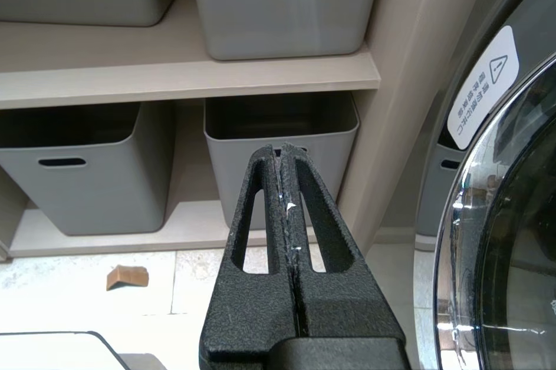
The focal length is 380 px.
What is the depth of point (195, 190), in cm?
91.3
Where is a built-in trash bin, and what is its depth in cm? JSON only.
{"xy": [84, 155], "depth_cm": 63.7}
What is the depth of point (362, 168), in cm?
63.2
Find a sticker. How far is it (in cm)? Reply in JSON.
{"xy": [493, 75], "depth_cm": 28.5}
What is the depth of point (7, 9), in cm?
64.1
